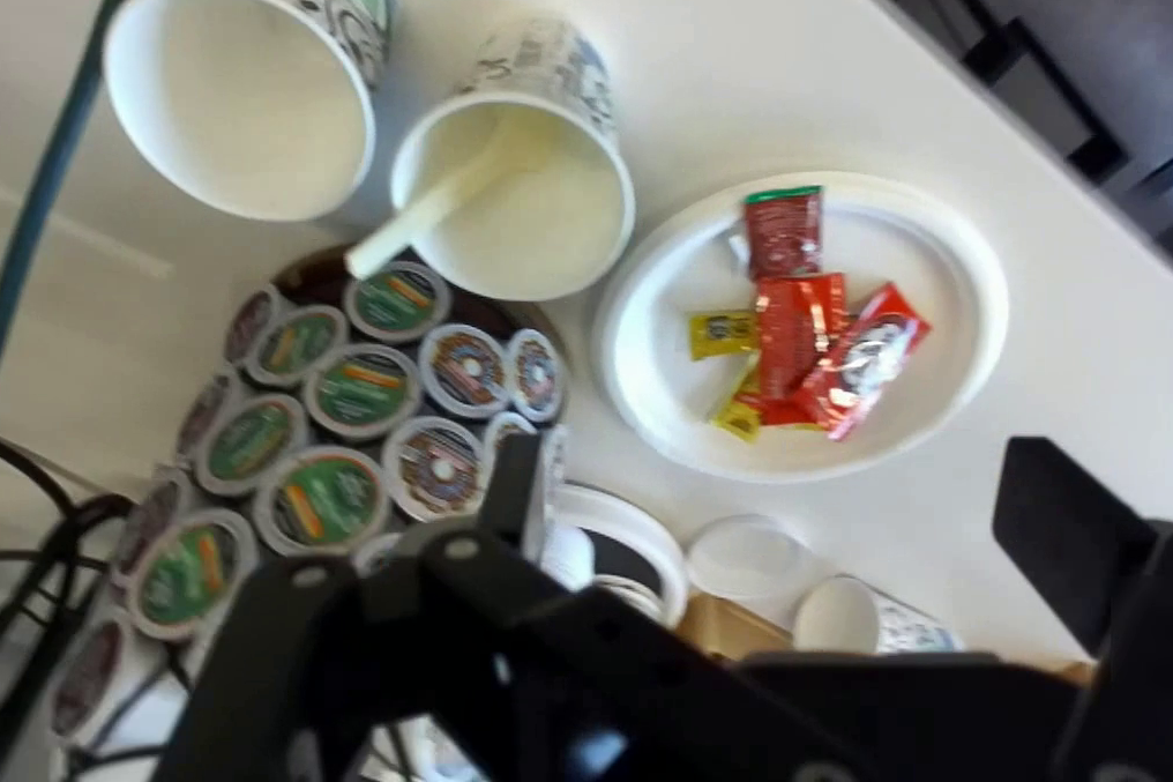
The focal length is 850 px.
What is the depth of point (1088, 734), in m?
0.074
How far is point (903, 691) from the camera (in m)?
0.091
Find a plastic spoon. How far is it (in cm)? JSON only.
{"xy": [516, 150], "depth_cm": 36.4}
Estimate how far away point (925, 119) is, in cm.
38.8
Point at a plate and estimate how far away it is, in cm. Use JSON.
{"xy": [896, 237], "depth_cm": 43.7}
